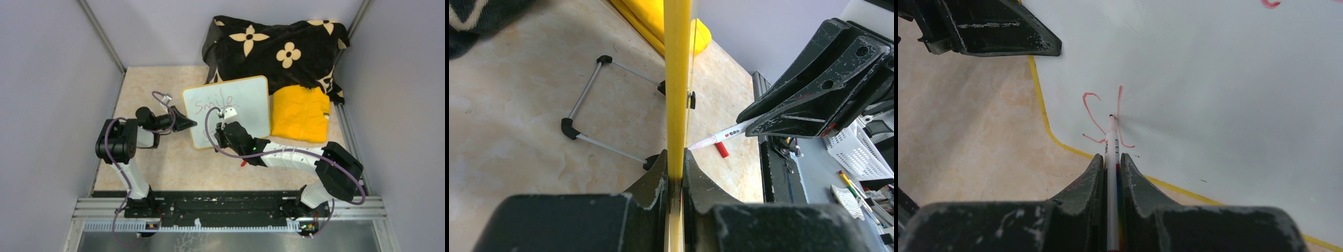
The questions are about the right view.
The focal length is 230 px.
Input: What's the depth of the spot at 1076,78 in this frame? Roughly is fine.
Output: It's about 195 millimetres away.
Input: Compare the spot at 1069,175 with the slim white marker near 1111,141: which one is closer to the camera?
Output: Looks like the slim white marker near 1111,141.
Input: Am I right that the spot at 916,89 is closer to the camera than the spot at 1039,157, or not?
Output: no
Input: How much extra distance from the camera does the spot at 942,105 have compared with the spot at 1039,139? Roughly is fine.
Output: Around 47 millimetres deeper.
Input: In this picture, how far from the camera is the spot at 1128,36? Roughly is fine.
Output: It's about 152 millimetres away.
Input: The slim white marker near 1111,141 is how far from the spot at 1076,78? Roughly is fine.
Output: About 70 millimetres, straight-line.
